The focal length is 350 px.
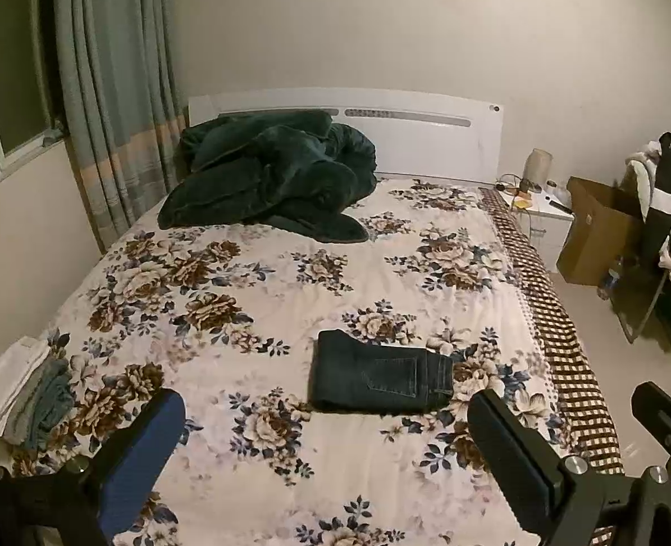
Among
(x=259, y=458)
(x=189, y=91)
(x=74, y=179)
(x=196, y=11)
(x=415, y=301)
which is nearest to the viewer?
(x=259, y=458)

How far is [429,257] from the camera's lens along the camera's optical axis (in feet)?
4.005

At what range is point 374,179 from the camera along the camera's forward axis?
1.731m

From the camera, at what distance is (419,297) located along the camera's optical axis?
41.15 inches

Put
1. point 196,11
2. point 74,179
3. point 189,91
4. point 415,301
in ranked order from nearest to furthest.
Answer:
point 415,301 → point 74,179 → point 196,11 → point 189,91

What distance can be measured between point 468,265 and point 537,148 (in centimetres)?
122.7

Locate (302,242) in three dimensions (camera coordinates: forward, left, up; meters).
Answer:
(1.277, 0.120, 0.115)

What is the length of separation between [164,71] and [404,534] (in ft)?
7.322

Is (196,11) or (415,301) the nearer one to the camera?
(415,301)

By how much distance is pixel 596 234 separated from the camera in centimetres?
163.4

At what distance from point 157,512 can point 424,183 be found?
1.811m

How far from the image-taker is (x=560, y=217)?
165.6cm

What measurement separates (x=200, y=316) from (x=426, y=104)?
157.0 cm

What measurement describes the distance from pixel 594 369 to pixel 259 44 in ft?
8.151

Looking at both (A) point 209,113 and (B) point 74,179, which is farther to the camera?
(A) point 209,113

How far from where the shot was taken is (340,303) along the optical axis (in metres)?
1.019

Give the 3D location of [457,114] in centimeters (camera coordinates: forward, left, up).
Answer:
(170.3, -68.7, 89.0)

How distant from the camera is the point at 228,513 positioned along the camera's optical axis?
544 mm

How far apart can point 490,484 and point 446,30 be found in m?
1.967

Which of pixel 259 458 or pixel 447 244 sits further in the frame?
pixel 447 244

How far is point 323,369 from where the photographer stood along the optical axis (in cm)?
78.7

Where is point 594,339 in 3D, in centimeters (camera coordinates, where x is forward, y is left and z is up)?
(152.5, -147.9, -35.6)

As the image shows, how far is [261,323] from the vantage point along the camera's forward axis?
94.5 centimetres
